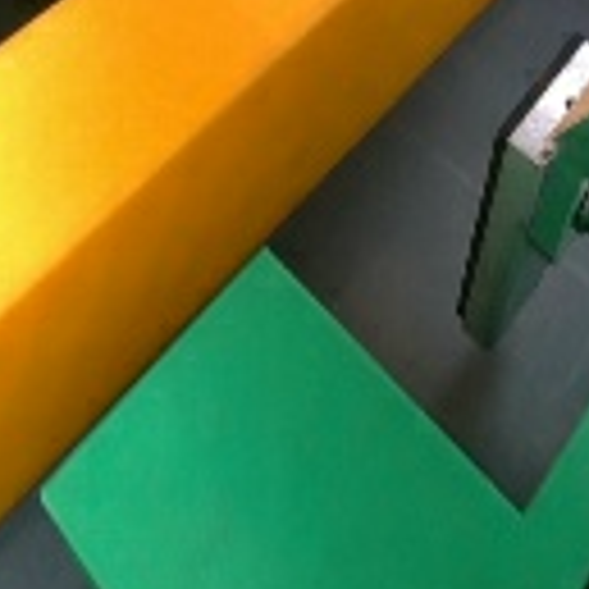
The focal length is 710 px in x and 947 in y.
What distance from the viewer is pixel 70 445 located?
5.18 inches

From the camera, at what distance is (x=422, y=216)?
15.8cm

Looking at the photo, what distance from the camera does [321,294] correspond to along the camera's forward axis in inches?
5.86

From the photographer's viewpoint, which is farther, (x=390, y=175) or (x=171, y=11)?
(x=390, y=175)

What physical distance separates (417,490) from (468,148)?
3.38 inches

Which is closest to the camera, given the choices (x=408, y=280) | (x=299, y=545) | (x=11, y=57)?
(x=299, y=545)

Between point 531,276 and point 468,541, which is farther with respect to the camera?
point 531,276

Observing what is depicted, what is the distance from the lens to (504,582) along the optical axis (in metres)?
0.094

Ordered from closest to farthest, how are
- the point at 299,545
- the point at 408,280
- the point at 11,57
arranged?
1. the point at 299,545
2. the point at 11,57
3. the point at 408,280

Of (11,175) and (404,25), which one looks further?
(404,25)

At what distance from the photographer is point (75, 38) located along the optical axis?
0.127 m

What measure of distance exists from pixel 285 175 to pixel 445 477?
0.062m

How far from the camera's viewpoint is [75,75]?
0.402 feet

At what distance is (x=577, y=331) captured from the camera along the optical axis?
147 mm

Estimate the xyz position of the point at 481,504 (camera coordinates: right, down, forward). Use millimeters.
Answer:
(26, 22, 98)

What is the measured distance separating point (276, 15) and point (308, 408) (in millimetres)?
58

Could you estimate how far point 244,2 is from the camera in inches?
5.21

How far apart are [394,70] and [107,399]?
0.271 feet

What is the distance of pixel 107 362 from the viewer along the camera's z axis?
12.6 cm

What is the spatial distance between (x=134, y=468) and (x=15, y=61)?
0.060 m

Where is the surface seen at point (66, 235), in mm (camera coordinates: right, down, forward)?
(-35, -7, 109)

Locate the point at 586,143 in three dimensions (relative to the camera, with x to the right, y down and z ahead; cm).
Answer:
(4.0, -1.5, 9.7)
